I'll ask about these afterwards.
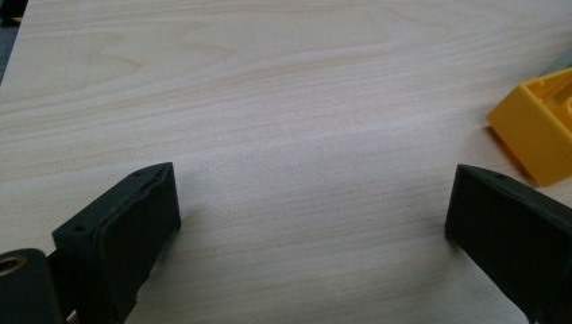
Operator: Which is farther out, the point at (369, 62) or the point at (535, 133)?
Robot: the point at (369, 62)
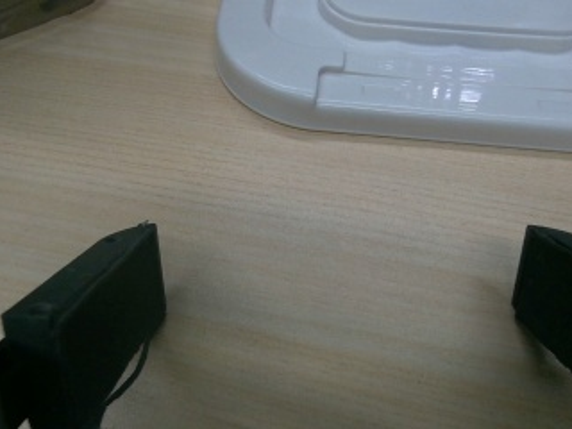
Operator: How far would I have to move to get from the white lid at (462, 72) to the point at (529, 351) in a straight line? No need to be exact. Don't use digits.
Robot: eight centimetres
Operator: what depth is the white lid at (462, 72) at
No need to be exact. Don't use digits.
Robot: twelve centimetres
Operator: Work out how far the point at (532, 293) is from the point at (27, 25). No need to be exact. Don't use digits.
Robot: nineteen centimetres
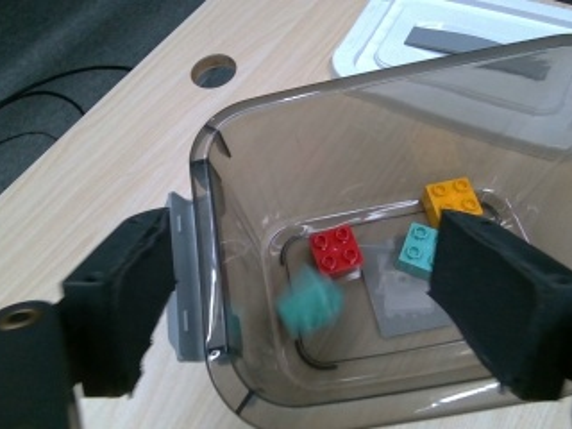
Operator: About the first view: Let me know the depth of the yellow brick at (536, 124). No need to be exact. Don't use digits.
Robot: ten centimetres
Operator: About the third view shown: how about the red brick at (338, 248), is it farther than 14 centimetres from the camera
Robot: yep
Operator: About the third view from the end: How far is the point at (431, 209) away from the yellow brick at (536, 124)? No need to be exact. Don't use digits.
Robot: four centimetres
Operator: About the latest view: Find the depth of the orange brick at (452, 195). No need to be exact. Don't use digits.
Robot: twenty-nine centimetres
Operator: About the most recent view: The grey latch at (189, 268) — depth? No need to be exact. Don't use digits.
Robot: twenty centimetres
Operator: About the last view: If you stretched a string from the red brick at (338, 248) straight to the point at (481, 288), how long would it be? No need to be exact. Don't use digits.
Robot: nineteen centimetres
